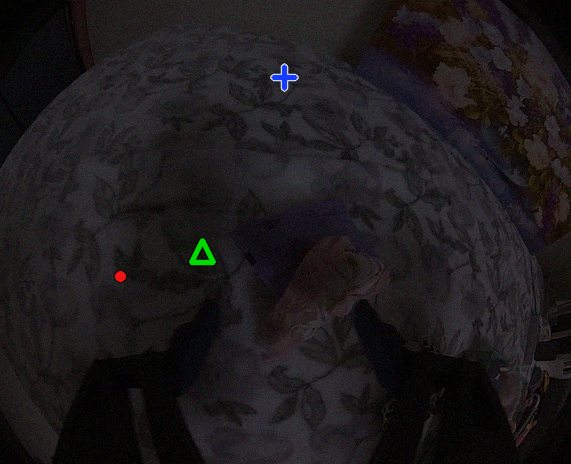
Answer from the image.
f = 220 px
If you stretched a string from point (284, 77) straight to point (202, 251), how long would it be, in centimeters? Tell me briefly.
24.9 centimeters

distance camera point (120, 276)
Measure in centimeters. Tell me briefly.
Roughly 13.2 centimeters.

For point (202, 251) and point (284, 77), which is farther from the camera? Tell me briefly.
Point (284, 77), by depth.

